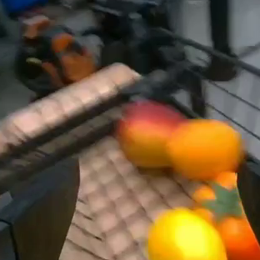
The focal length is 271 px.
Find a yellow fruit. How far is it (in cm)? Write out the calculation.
Position in the image: (185, 239)
Edges: (147, 239), (221, 239)
Apparent span = 221 - 147 = 74 px
True span ≈ 4.7 cm
Depth = focal length * true span / apparent span = 271 * 4.7 / 74 = 17.2 cm
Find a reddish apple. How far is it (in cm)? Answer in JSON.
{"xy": [147, 131], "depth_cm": 29.1}
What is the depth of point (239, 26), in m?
2.375
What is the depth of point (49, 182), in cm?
8.0
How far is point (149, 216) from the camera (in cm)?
28.6
